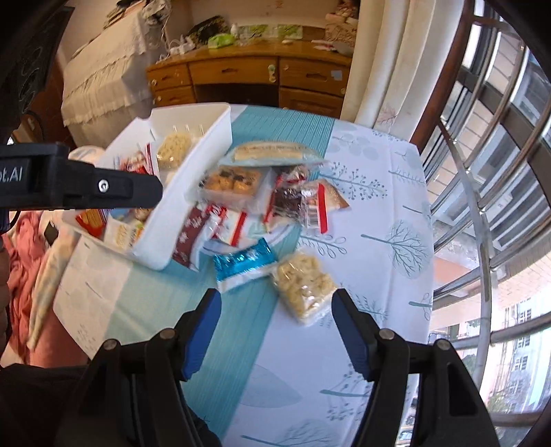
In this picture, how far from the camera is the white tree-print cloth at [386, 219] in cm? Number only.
30.9

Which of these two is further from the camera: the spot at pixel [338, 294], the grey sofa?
No grey sofa visible

